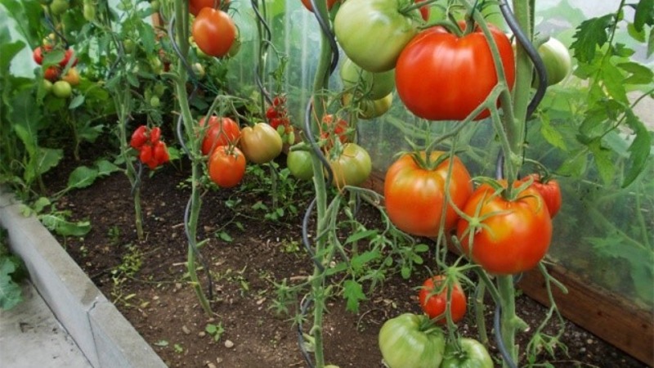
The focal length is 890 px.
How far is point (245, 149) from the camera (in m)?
1.450
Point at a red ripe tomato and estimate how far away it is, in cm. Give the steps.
Pixel: (450, 73)
Edge pixels: (397, 89), (512, 54)
Size in the image = sqrt((512 - 397)**2 + (89 - 54)**2) = 120 px
True size ~ 11.5 cm
Distance from the camera = focal length * true size / size in the image = 890 * 11.5 / 120 = 85.3 cm
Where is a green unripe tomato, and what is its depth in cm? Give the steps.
Pixel: (367, 80)
Edge pixels: (340, 71), (392, 88)
Size in the image = sqrt((392 - 340)**2 + (88 - 71)**2) = 55 px
True size ~ 6.6 cm
Distance from the camera = focal length * true size / size in the image = 890 * 6.6 / 55 = 106.8 cm
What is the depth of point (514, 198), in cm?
87.0
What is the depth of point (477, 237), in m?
0.875
